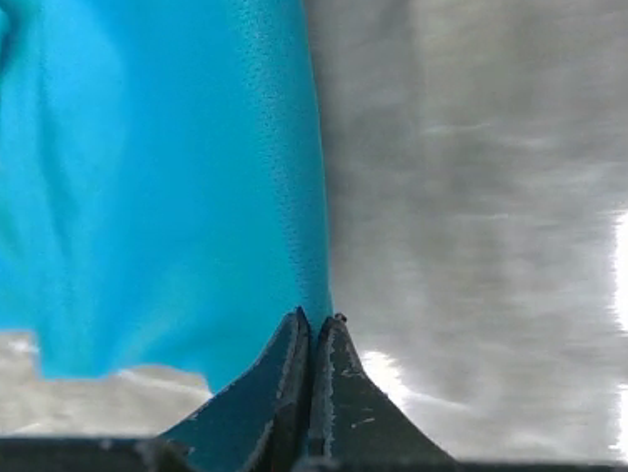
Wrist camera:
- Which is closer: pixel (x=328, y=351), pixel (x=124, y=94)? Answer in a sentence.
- Pixel (x=328, y=351) is closer.
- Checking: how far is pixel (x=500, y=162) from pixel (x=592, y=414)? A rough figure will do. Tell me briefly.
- Roughly 101 mm.
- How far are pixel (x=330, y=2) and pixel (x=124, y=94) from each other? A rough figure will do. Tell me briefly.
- About 87 mm apart.
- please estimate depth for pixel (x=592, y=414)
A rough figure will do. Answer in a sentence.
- Pixel (x=592, y=414) sits about 239 mm away.
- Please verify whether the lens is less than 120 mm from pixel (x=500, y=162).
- No.
